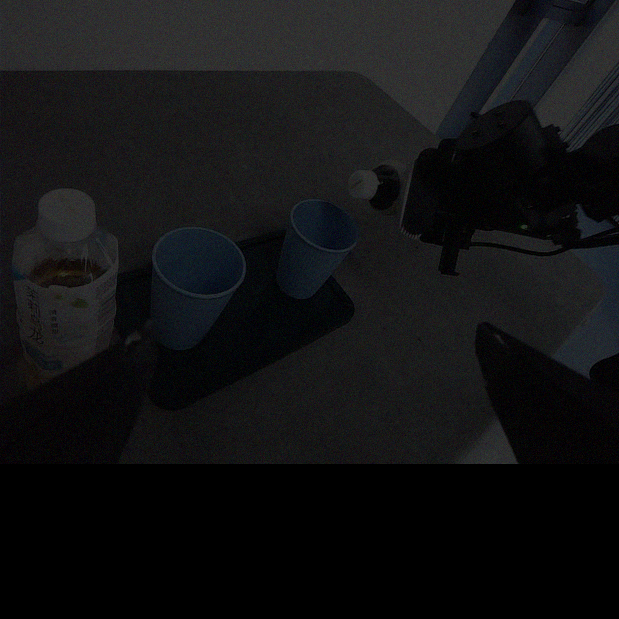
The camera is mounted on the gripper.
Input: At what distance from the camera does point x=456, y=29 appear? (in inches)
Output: 48.7 inches
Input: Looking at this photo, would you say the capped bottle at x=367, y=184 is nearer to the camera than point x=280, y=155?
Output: Yes
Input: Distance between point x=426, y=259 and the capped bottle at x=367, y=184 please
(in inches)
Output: 11.9 inches
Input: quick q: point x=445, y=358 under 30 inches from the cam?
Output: Yes
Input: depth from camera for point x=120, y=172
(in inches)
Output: 23.4 inches
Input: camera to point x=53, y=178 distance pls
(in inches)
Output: 21.4 inches
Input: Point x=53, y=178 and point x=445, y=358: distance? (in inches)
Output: 21.3 inches
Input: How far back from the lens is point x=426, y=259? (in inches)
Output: 27.4 inches
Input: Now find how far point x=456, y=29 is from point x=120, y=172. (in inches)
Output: 40.9 inches
